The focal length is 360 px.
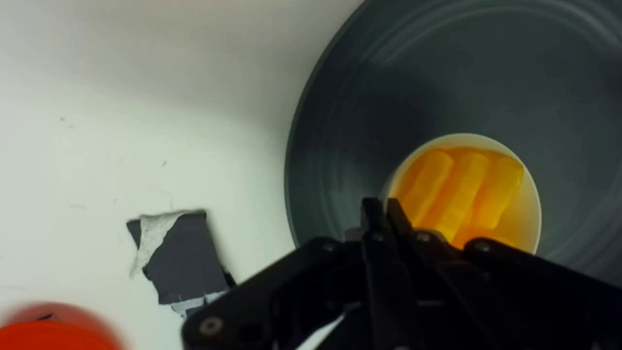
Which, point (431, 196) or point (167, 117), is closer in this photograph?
point (431, 196)

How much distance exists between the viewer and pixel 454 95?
21.1 cm

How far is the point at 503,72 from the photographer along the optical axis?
0.681ft

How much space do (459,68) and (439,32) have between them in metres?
0.02

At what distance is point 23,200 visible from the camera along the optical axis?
0.22 meters

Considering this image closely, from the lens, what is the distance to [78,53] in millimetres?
193

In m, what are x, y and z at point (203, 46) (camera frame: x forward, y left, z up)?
(0.196, 0.060, 0.071)

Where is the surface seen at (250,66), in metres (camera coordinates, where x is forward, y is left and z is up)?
(0.202, 0.035, 0.062)

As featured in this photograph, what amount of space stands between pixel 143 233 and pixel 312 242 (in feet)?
0.50

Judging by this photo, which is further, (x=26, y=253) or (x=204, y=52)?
(x=26, y=253)

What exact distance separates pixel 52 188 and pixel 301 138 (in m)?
0.15

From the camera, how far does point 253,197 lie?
22.9 cm

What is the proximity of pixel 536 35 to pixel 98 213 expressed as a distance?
27.9 cm

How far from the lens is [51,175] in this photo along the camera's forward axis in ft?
0.71

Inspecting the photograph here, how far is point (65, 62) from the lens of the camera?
7.66 inches

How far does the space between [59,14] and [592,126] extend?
1.021 feet

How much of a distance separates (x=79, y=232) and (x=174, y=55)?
130 mm

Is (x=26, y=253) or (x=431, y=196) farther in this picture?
(x=26, y=253)

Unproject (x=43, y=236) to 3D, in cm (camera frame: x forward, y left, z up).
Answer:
(22.8, 17.2, -3.8)

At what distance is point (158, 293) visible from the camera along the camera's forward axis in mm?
240

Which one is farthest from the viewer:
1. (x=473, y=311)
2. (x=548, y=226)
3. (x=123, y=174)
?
(x=548, y=226)

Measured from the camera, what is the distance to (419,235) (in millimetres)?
129

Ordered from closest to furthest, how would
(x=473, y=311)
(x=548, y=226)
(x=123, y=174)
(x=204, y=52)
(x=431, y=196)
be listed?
(x=473, y=311), (x=431, y=196), (x=204, y=52), (x=123, y=174), (x=548, y=226)
